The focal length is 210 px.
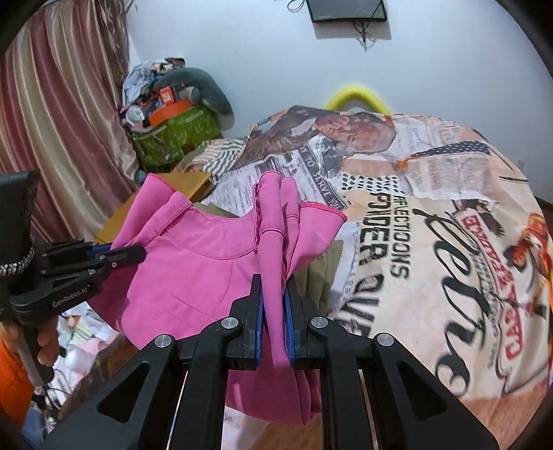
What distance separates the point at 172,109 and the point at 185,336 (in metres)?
1.379

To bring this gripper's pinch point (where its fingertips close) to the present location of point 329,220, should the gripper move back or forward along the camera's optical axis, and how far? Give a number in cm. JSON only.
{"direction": "forward", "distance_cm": 2.3}

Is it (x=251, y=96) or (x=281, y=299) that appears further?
(x=251, y=96)

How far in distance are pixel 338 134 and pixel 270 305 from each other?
18.36 inches

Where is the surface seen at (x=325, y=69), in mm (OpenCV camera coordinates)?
(314, -904, 928)

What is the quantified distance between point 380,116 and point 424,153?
0.174 m

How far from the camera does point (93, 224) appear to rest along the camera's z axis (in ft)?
3.711

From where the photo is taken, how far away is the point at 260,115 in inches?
52.18

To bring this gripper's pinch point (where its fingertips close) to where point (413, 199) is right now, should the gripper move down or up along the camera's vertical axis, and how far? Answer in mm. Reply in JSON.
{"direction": "up", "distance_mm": 91}

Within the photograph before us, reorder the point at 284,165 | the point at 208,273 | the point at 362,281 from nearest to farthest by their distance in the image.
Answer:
the point at 208,273, the point at 362,281, the point at 284,165

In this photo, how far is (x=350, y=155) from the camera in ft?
1.378

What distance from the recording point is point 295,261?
131 millimetres

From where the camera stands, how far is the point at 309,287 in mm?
236

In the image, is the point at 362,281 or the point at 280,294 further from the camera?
the point at 362,281

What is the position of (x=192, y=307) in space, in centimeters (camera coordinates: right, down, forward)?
(-6.2, 6.2, 15.4)

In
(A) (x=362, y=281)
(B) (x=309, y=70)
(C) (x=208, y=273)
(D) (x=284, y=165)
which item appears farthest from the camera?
(B) (x=309, y=70)

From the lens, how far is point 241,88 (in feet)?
3.952

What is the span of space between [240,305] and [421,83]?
133.1 cm

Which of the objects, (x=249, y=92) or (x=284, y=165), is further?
(x=249, y=92)

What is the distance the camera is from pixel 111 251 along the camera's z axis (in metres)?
0.154

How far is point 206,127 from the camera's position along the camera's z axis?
4.428ft

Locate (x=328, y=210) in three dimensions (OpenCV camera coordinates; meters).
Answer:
(0.044, -0.014, 0.155)

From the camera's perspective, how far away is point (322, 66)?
92.0 cm

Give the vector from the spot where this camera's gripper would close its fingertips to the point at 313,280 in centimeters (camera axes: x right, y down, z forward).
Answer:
(4.9, 2.2, 11.2)

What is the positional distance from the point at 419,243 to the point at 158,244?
0.989 ft

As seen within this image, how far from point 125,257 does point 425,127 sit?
596 millimetres

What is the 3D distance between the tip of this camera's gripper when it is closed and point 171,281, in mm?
101
